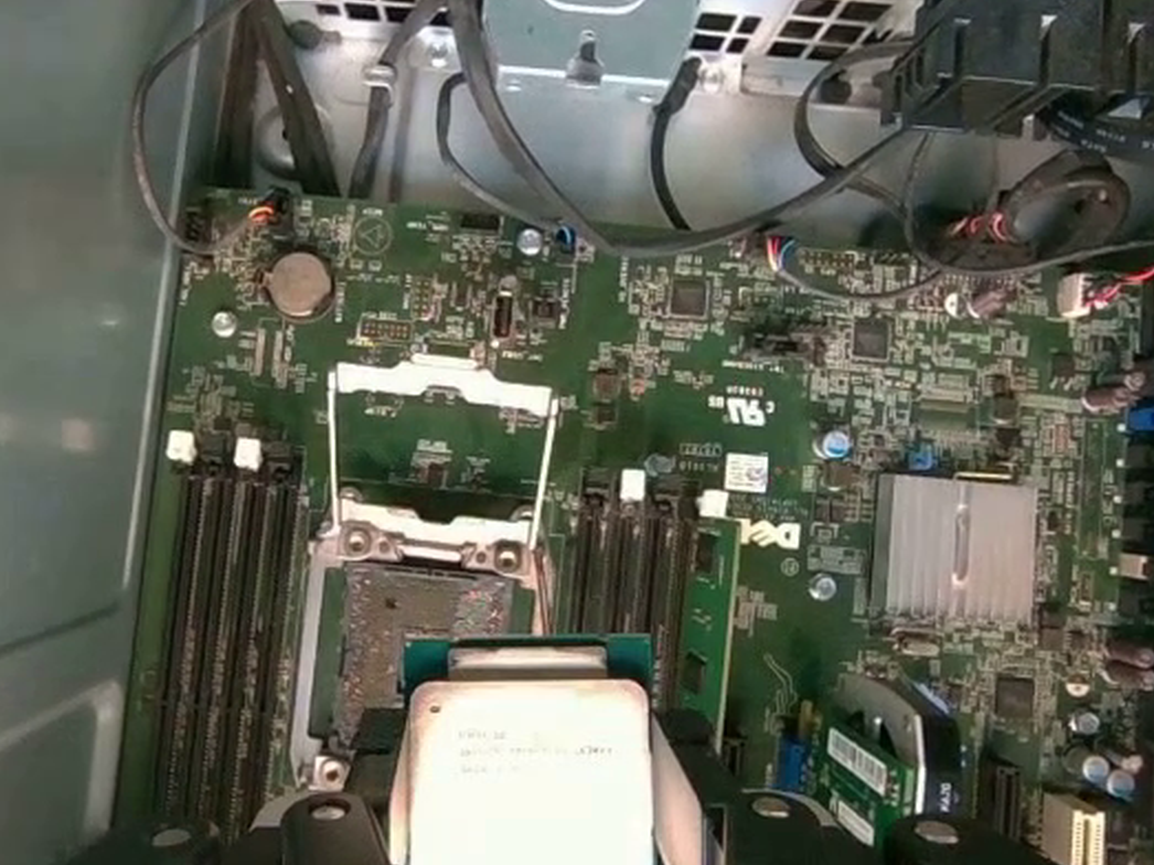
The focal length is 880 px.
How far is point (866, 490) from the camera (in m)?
0.272
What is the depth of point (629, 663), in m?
0.160
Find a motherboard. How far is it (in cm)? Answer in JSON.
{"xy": [449, 422], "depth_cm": 27.6}
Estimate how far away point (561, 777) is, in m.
0.150
